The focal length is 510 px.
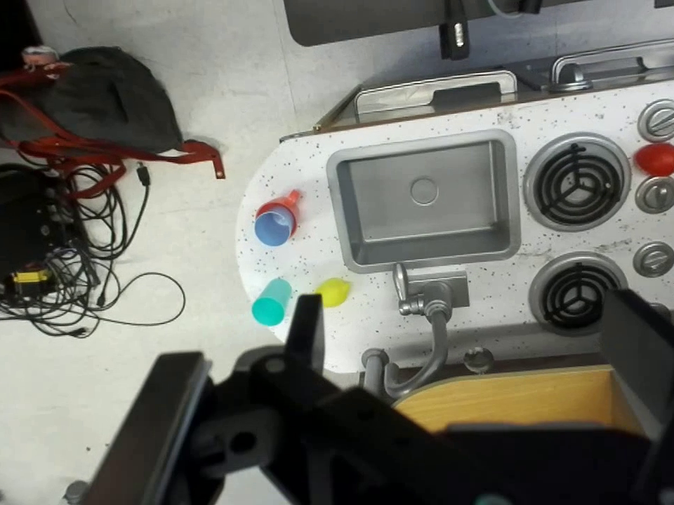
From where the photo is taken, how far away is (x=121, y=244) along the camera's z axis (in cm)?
144.9

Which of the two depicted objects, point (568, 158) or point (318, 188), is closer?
point (568, 158)

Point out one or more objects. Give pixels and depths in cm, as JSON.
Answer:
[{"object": "grey sink", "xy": [415, 189], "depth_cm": 75.4}, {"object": "blue cup", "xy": [274, 227], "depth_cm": 67.1}, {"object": "orange-red cup", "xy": [290, 201], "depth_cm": 70.4}]

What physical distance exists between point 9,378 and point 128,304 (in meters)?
0.515

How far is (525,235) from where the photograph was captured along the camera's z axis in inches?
27.15

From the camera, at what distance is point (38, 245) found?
52.60 inches

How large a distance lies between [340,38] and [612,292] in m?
0.422

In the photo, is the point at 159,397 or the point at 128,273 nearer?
the point at 159,397

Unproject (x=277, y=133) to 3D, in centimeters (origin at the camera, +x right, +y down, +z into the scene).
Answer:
(-14.1, -28.8, 126.2)

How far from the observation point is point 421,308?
69.3 cm

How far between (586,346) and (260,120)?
0.887 metres

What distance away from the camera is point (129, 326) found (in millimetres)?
1545

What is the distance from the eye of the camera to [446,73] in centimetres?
110.1

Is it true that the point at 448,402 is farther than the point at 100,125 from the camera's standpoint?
No

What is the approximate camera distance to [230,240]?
4.576ft

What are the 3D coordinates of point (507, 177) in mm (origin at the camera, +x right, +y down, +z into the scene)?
(225, -100, 665)

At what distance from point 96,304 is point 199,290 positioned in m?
0.311

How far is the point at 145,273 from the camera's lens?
4.847 feet
